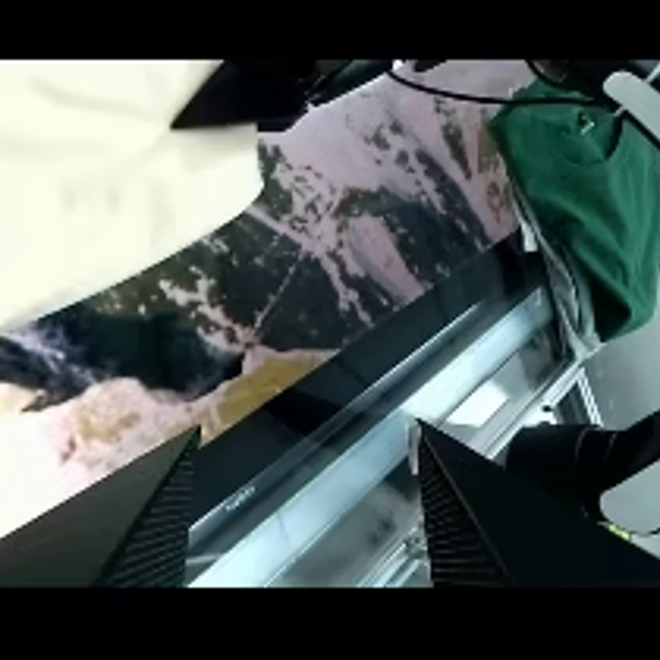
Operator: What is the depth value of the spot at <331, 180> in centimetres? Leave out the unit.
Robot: 68.5
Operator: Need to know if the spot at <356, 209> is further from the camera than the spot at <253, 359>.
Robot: yes
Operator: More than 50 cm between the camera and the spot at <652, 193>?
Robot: yes
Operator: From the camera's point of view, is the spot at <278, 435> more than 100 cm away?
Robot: no
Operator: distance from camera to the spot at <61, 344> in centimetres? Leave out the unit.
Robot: 48.5
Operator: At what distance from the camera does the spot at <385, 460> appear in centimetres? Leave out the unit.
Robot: 64.6
